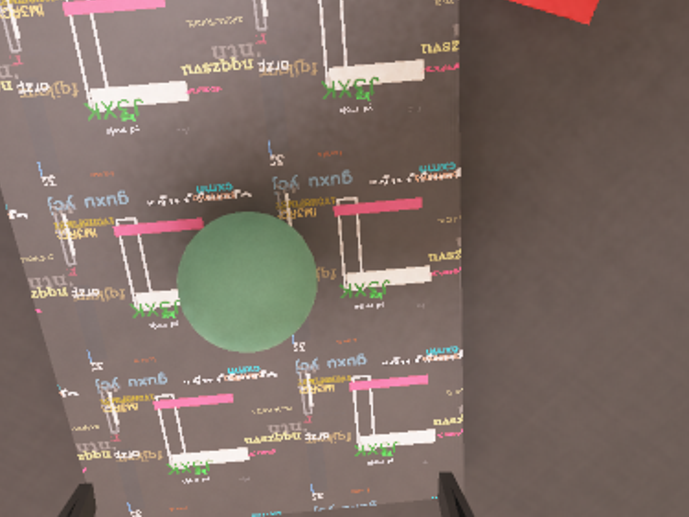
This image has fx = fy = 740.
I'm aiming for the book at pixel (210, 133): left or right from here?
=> Left
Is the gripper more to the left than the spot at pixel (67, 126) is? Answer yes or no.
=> No
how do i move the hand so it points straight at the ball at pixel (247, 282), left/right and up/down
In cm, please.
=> 0.9 centimeters left and 1.1 centimeters up
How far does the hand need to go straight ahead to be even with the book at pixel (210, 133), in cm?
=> 10.6 centimeters
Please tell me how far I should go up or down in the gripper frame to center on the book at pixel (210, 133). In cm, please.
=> 4.2 centimeters up
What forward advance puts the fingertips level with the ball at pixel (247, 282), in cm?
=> 6.8 centimeters
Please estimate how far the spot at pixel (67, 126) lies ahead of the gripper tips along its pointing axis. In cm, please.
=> 10.5 centimeters
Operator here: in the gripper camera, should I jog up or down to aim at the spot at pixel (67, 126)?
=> Up
